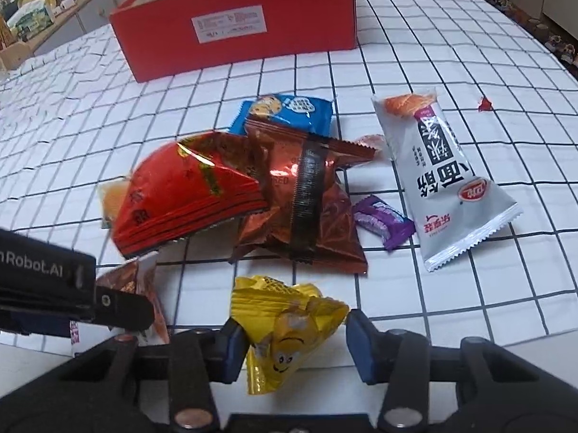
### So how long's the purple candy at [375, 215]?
Roughly 40 millimetres

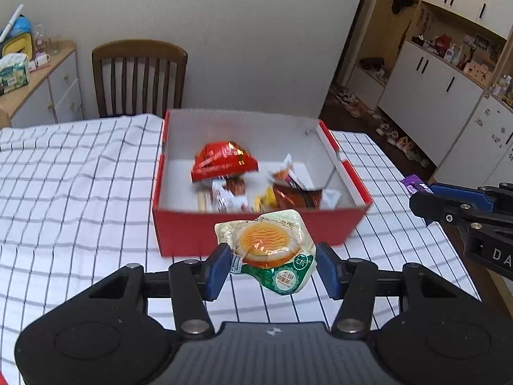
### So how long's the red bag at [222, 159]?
Roughly 86 millimetres

